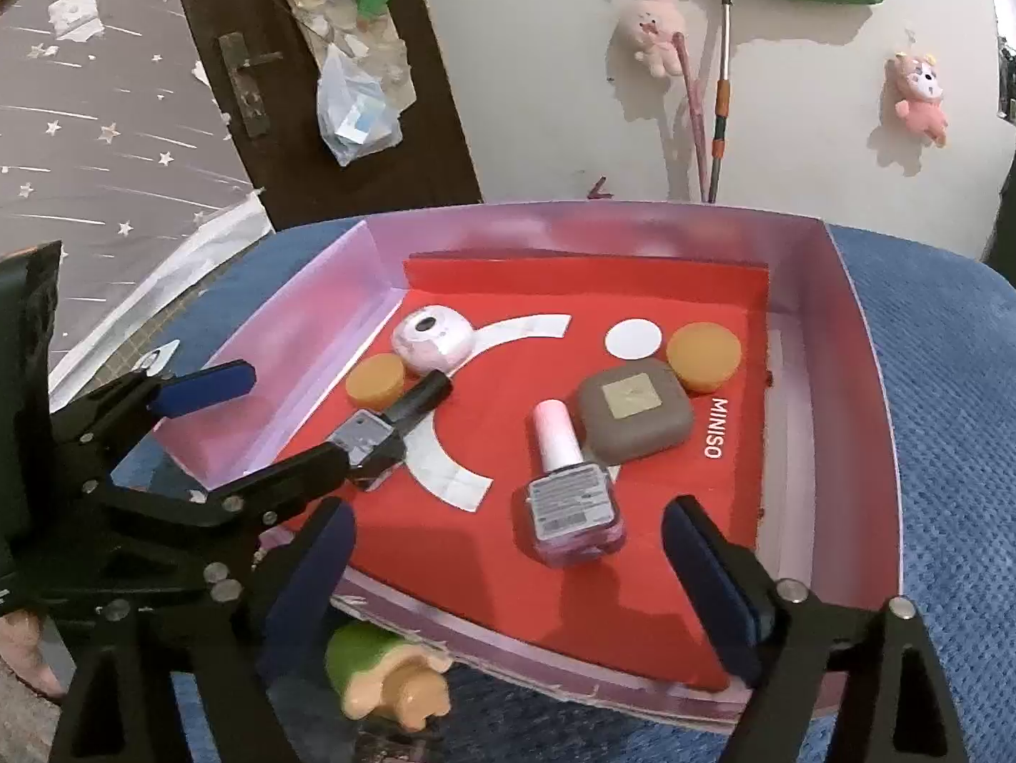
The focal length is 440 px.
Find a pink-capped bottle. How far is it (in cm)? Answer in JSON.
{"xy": [575, 516], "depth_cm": 15.4}
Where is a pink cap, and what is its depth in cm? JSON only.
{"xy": [559, 445], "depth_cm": 18.6}
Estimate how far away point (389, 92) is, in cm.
97.1
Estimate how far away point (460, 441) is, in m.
0.222
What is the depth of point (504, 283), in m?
0.295
